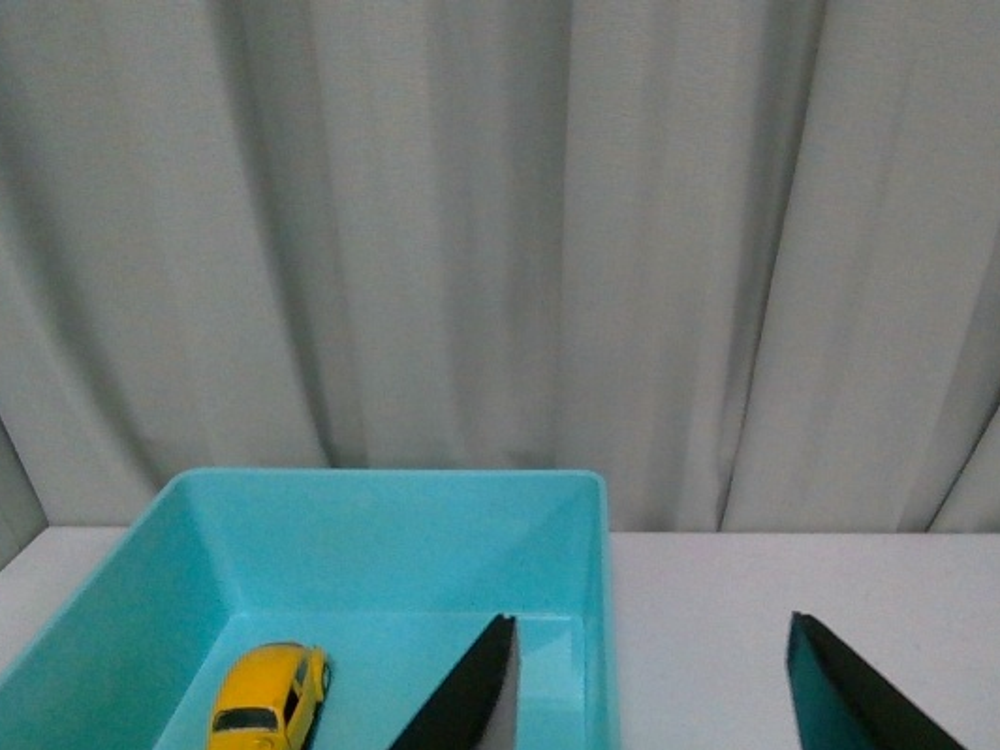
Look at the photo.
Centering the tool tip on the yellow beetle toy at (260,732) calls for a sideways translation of 15.6 cm left.
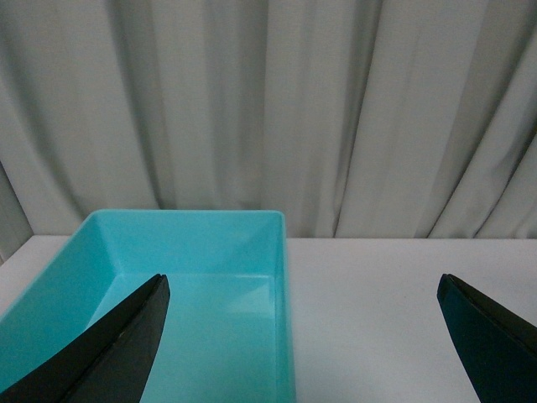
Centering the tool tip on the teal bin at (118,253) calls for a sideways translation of 20.8 cm left.
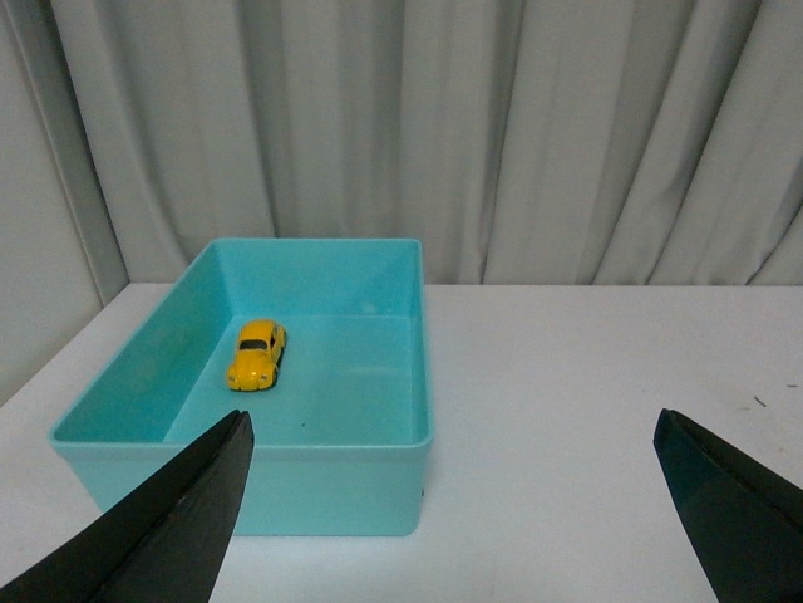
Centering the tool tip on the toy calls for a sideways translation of 14.7 cm left.
